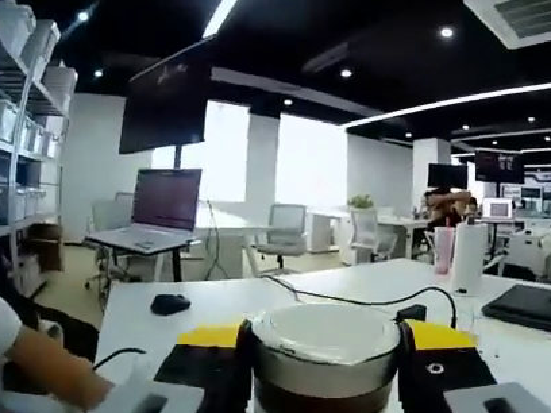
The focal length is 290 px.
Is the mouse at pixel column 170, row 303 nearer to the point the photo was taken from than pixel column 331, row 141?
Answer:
Yes
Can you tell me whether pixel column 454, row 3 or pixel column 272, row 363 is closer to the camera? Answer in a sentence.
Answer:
The nearer one is pixel column 272, row 363.
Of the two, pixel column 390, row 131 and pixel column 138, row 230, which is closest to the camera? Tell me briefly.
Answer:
Looks like pixel column 138, row 230.
